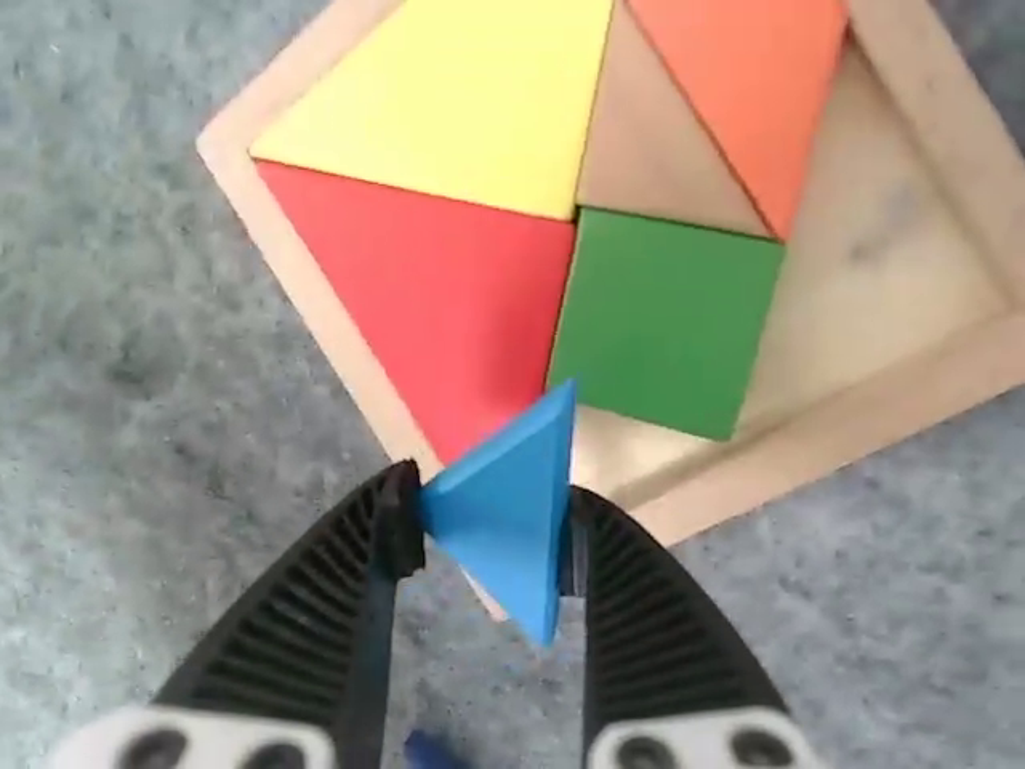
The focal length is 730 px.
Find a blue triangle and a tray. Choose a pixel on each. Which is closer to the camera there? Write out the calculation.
Blue triangle: at (508, 515), depth ~ 12.0 cm
Tray: at (332, 319), depth ~ 18.1 cm
Compare the depths: 12.0 < 18.1
Closer to the camera: blue triangle
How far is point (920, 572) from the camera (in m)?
0.148
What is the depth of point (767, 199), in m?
0.137
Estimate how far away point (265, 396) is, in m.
0.202
